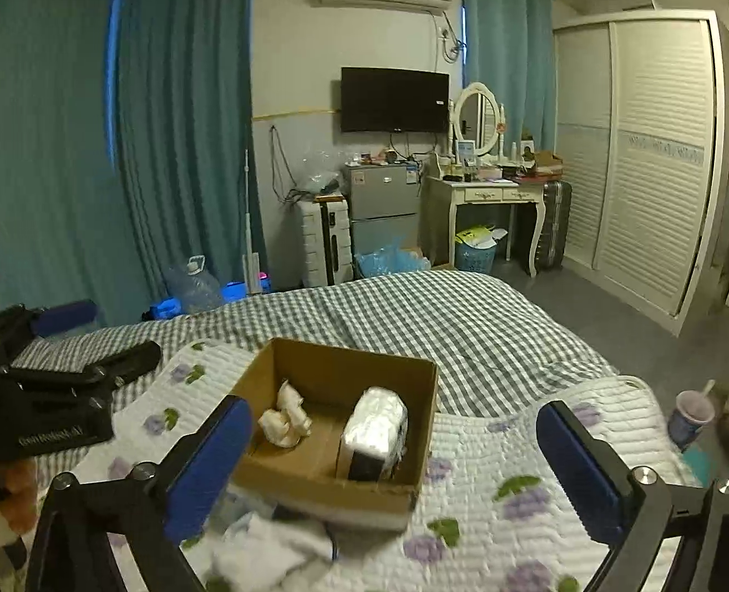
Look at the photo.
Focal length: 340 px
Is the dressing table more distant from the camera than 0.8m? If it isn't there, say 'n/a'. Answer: yes
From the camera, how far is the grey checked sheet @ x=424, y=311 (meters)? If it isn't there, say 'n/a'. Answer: 0.65m
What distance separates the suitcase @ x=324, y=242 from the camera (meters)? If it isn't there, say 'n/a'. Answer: 1.85m
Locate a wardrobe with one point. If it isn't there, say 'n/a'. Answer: x=646, y=151
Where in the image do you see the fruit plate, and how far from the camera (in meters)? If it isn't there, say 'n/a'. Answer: n/a
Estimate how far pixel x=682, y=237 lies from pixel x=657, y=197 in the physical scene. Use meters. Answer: 0.30m
